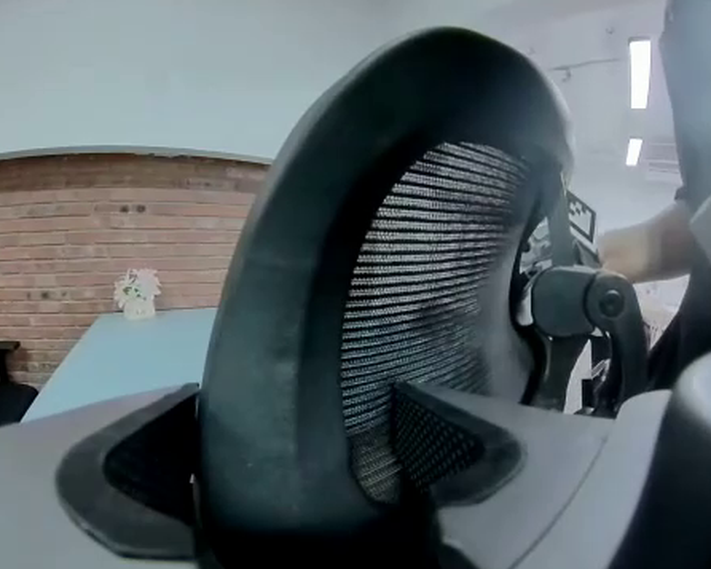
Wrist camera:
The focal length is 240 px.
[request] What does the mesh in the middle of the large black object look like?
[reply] It has thin horizontal lines running across it, like a woven mesh.
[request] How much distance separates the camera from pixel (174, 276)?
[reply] Close to 83.0 cm.
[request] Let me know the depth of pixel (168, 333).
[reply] I'd estimate 66.3 cm.
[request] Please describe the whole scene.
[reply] A large black frame with a mesh panel, which looks like the back of an office chair, fills the middle of an indoor room. Behind it on the left are a brick wall and a light blue table with pale flowers on it. On the right, part of a person can be seen, with ceiling lights above.
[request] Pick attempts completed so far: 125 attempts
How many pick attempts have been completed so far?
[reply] 125 attempts
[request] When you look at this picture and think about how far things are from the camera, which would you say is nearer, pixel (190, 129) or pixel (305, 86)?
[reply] Pixel (190, 129), by the look of it.
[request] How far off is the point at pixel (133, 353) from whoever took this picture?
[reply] Approximately 50.9 cm.
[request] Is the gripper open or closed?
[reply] It looks open.
